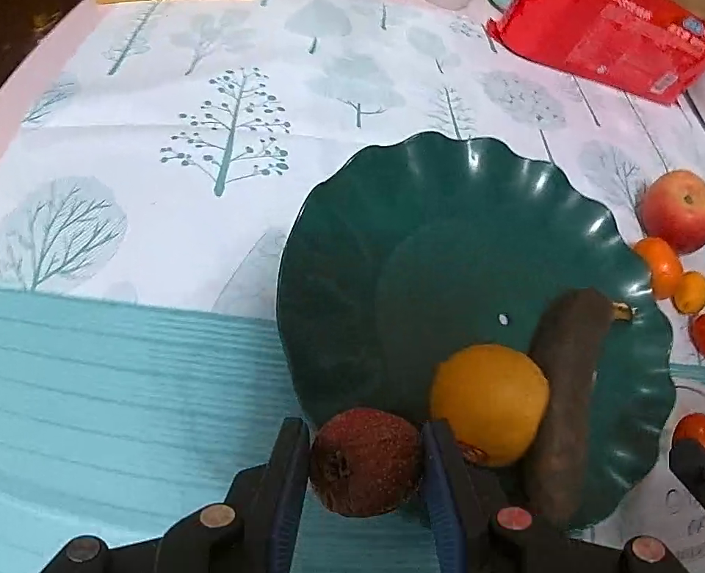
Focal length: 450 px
What is the depth value of the tablecloth @ [185, 115] in inches? Just the number.
11.2
What is the depth value of the dark reddish-brown fruit @ [366, 462] in inches? Just the number.
4.4
What is the depth value of pixel [123, 367] in inches? Just the number.
7.9
What is the depth value of pixel [685, 191] in inches? Just the number.
11.0
What is the depth value of pixel [614, 9] in inches? Just the number.
12.7
